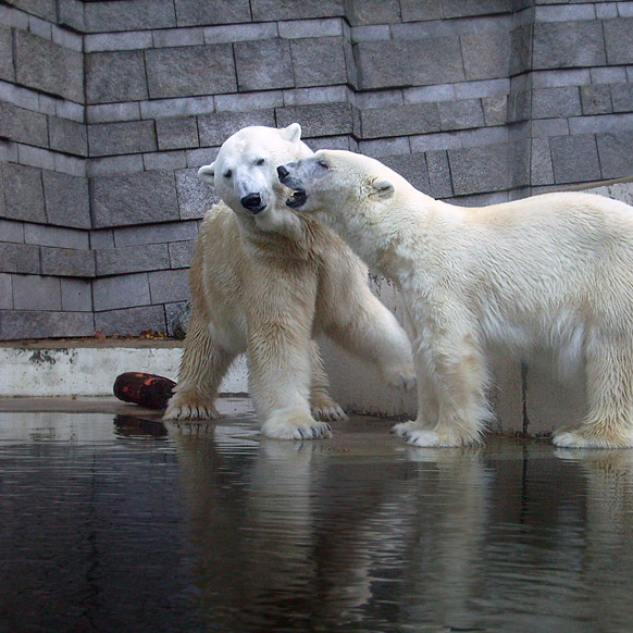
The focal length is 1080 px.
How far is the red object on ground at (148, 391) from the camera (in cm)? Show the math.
Opposite edges: (114, 381), (171, 397)
Physical size ≈ 37.9 cm
Apparent size = √((171 - 114)² + (397 - 381)²) = 59 px
Depth = focal length × physical size / apparent size = 1080 × 37.9 / 59 = 693.8 cm
